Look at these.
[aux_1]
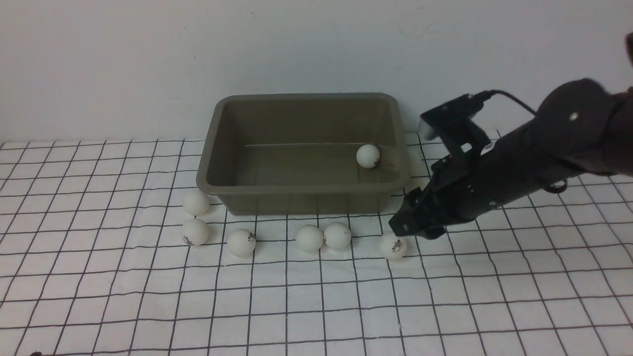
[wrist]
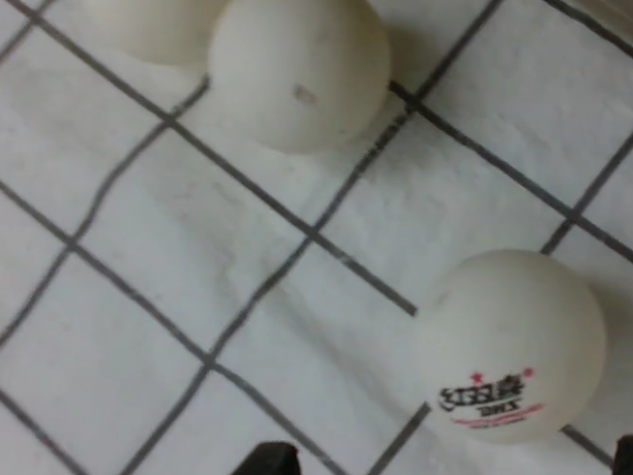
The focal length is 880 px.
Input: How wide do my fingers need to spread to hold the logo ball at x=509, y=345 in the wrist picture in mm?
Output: My estimate is 39 mm.
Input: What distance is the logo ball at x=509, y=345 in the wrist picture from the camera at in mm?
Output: 165 mm or so.
